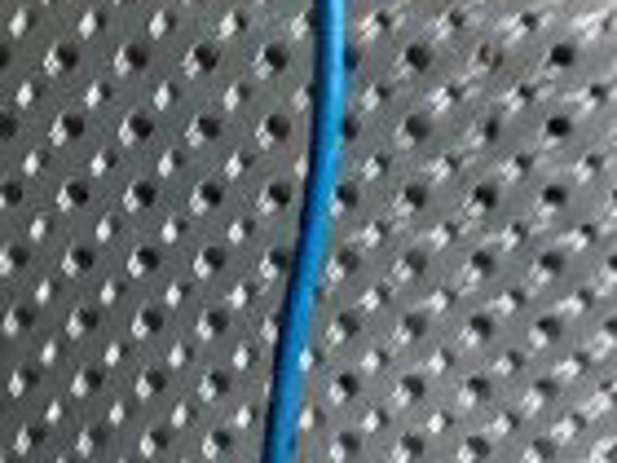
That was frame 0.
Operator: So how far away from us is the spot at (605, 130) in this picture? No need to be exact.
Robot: 38 centimetres
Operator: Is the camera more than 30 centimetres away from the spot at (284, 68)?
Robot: yes
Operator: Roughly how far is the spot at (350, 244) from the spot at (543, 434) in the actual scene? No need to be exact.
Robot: 8 centimetres
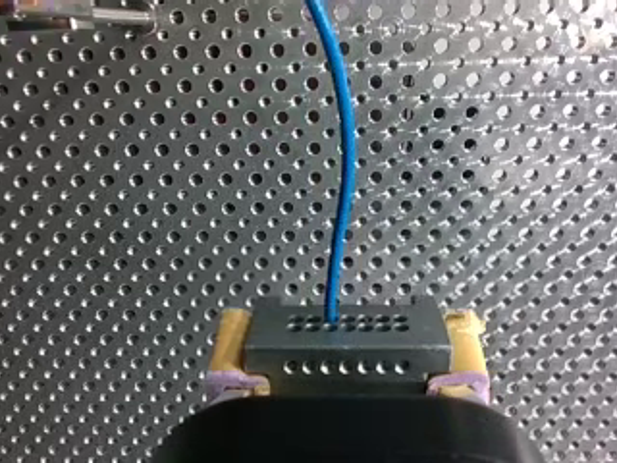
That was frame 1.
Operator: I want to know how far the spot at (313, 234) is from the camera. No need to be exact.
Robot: 40 centimetres
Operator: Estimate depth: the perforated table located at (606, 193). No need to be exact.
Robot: 37 centimetres
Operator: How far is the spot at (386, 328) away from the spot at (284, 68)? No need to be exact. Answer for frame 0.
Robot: 8 centimetres
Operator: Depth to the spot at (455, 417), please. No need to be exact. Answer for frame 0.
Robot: 40 centimetres
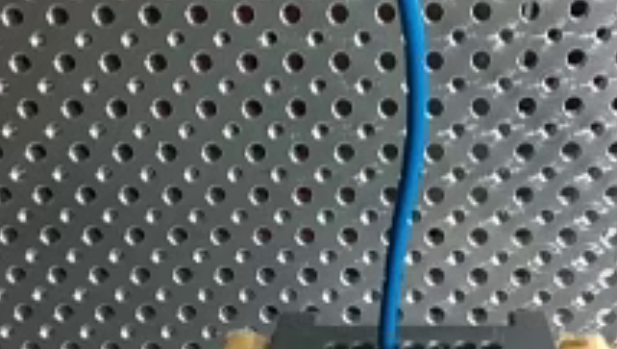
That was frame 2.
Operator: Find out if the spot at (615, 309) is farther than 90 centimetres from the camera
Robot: no
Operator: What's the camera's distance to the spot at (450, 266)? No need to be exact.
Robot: 40 centimetres
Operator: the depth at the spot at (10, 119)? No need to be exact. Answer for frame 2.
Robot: 41 centimetres
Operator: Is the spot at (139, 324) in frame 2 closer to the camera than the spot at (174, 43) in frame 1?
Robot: no
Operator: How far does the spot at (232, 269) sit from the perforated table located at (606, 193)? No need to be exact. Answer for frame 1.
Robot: 26 centimetres
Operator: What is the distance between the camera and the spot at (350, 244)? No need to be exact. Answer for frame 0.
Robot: 39 centimetres
